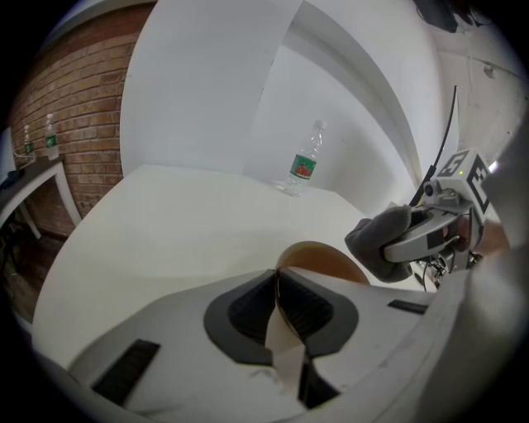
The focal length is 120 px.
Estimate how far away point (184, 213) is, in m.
0.18
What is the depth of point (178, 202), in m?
0.20
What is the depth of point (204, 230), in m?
0.17
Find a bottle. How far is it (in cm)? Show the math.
Location: (303, 163)
Endpoints: (296, 154), (316, 161)
Size in the image = sqrt((316 - 296)^2 + (161 - 154)^2) = 21 px
Actual size ≈ 5.8 cm
Depth = focal length * actual size / size in the image = 120 * 5.8 / 21 = 33.1 cm
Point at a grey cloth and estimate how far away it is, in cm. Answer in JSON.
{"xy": [372, 234], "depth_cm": 10.7}
